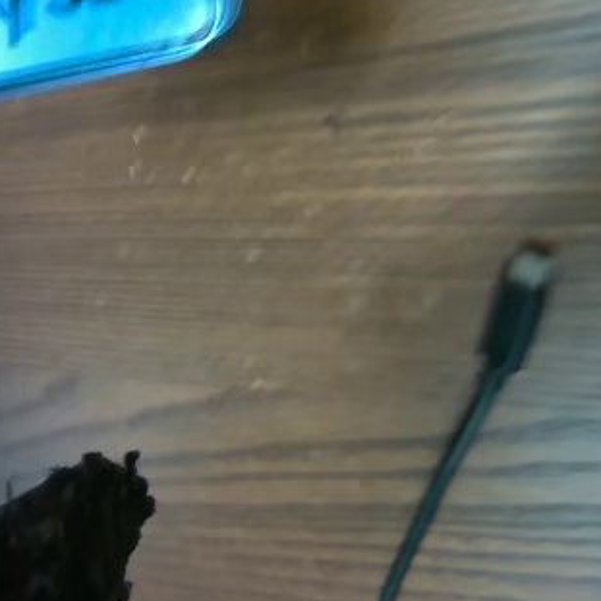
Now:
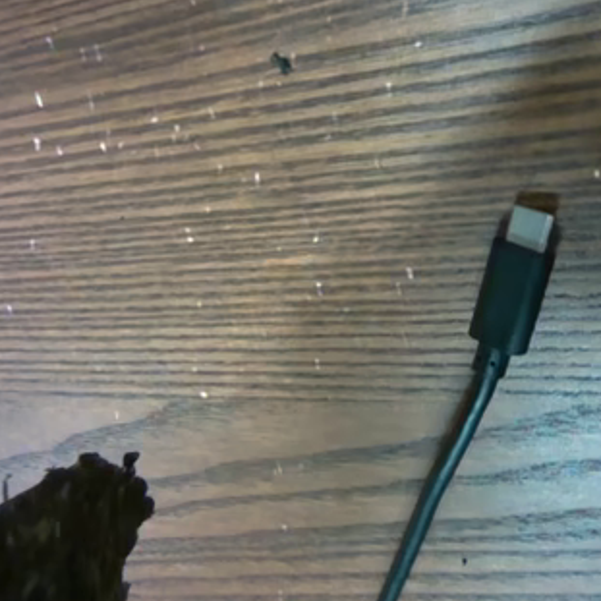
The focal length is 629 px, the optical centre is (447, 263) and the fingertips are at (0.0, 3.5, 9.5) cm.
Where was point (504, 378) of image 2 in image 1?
[502, 392]
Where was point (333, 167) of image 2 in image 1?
[373, 209]
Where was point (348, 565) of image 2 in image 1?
[368, 537]
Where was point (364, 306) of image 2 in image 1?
[394, 322]
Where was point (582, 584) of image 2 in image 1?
[563, 568]
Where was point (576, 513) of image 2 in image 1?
[562, 506]
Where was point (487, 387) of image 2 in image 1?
[486, 400]
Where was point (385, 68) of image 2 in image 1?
[420, 133]
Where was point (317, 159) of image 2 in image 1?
[360, 202]
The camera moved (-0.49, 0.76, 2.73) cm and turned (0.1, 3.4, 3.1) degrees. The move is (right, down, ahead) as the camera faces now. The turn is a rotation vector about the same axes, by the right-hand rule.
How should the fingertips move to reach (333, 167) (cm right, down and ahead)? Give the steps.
In image 1: (373, 209)
Lens distortion: small
Without the rotation = (373, 209) rotated by (-0.1, -3.4, -3.1) degrees = (332, 215)
Parallax in y = 215 - 167 = 48 px
Pixels from centre = 215 - 263 = -48 px
Depth = (focal length × move down - pixels from centre × move ahead) / parallax = (629 × 0.76 - (-48) × 2.73) / 48 = (478.04 - (-131.04)) / 48 = 609.08 / 48 = 12.7 cm
Right of the camera = (x - centre x) × depth / focal length = (333 - 447) × 12.7 / 629 = -2.3 cm
Down from the camera = (y - centre y) × depth / focal length = (167 - 263) × 12.7 / 629 = -1.9 cm
From the fingertips = (right, down, depth) - fingertips = (-2.3, -1.9, 12.7) - (0.0, 3.5, 9.5) = (-2.3, -5.4, 3.2) cm
Would the fingertips close on that exact spot? no
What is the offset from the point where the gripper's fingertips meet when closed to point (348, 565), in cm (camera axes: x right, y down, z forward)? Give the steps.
In image 1: (368, 537)
Lens distortion: small
Without the rotation = (368, 537) rotated by (-0.1, -3.4, -3.1) degrees = (345, 546)
Parallax in y = 546 - 565 = -19 px
Pixels from centre = 546 - 263 = 283 px
Depth = (focal length × move down - pixels from centre × move ahead) / parallax = (629 × 0.76 - 283 × 2.73) / (-19) = (478.04 - 772.59) / (-19) = -294.55 / (-19) = 15.5 cm
Right of the camera = (x - centre x) × depth / focal length = (348 - 447) × 15.5 / 629 = -2.4 cm
Down from the camera = (y - centre y) × depth / focal length = (565 - 263) × 15.5 / 629 = 7.4 cm
From the fingertips = (right, down, depth) - fingertips = (-2.4, 7.4, 15.5) - (0.0, 3.5, 9.5) = (-2.4, 3.9, 6.0) cm
Would the fingertips close on that exact spot? no
